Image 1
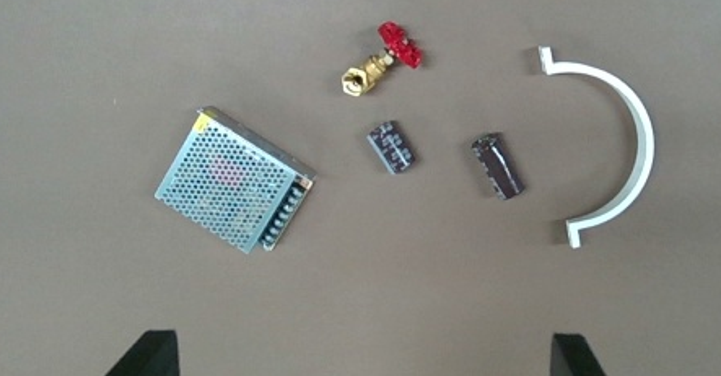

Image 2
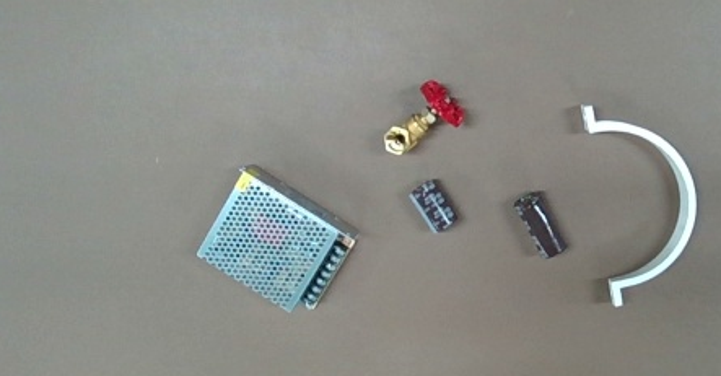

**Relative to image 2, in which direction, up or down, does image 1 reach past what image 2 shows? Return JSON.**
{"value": "down"}

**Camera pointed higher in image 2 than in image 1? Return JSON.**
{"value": "yes"}

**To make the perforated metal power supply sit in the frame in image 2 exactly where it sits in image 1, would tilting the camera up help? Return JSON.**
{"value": "no"}

